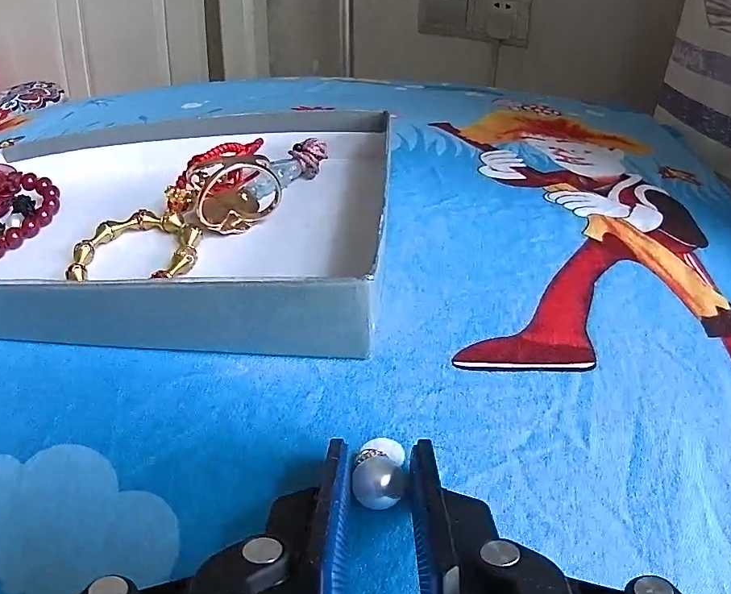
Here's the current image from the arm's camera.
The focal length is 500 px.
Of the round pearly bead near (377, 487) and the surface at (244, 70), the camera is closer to the round pearly bead near (377, 487).
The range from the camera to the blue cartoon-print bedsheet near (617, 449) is 13.4 cm.
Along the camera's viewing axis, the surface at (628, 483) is 12.4 cm out.
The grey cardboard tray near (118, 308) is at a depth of 15.5 cm.
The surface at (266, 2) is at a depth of 75.9 cm.
